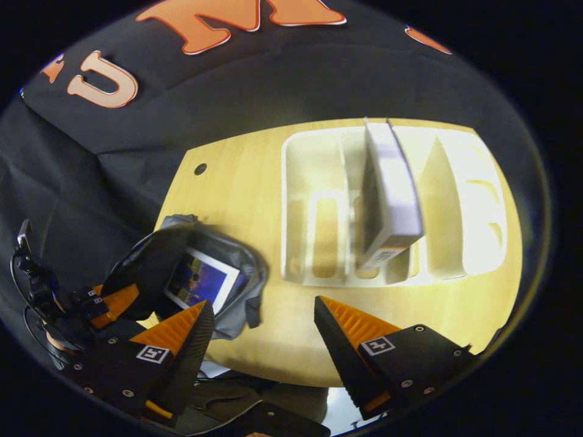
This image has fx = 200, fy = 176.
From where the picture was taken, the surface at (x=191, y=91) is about 14 inches away.
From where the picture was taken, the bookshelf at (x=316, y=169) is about 13 inches away.
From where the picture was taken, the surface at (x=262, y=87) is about 15 inches away.
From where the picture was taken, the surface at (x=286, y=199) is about 10 inches away.
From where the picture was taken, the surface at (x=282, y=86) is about 15 inches away.
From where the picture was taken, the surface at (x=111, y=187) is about 27 inches away.
